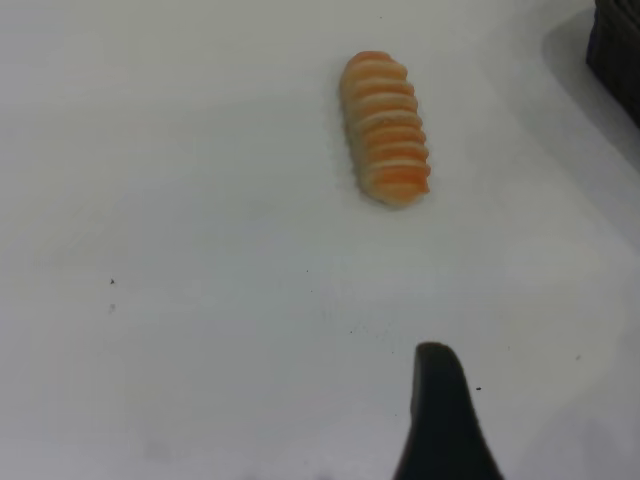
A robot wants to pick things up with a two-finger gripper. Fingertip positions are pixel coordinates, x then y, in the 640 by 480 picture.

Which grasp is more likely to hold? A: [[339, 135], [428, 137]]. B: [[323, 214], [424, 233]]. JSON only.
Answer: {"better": "A", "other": "misses"}

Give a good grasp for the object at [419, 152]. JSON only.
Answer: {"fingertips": [[337, 137], [427, 128]]}

